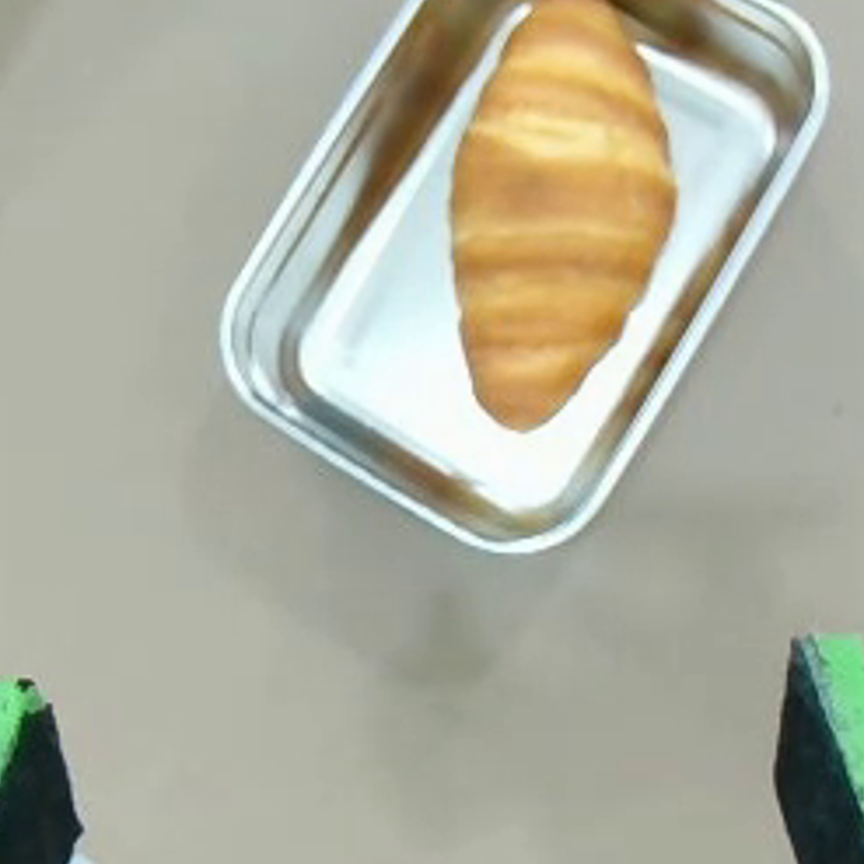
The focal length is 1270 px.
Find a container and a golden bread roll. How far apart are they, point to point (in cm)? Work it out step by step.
Container: at (341, 330), depth ≈ 42.9 cm
Golden bread roll: at (564, 194), depth ≈ 37.2 cm
Offset in the image plane ≈ 7.9 cm
Depth offset = 42.9 − 37.2 = 5.7 cm
Total distance = √(offset in the image plane² + depth offset²) = √(7.9² + 5.7²) = 9.7 cm
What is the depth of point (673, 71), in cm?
41.5
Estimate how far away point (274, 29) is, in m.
0.447
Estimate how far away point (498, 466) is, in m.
0.415
